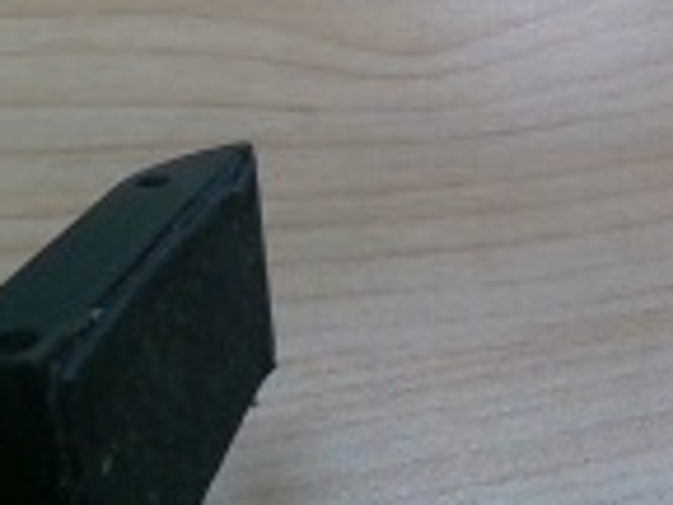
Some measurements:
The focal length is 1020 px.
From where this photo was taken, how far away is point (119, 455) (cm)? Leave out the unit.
7.4
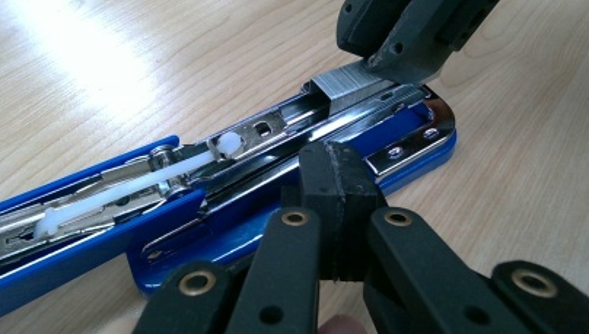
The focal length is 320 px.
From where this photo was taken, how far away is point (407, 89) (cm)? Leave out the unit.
12.5
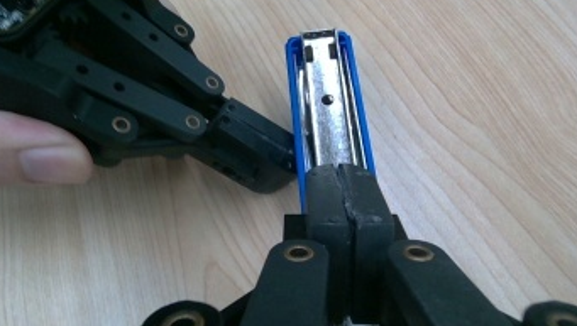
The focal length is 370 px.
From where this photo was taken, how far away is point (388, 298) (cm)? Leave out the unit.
7.1
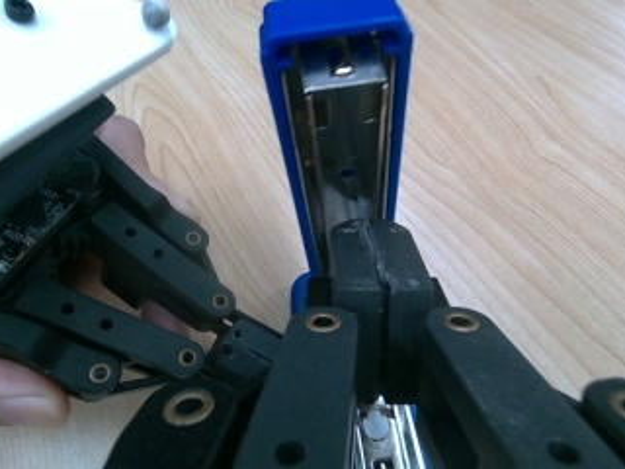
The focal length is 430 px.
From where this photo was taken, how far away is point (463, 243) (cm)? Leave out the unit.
19.8
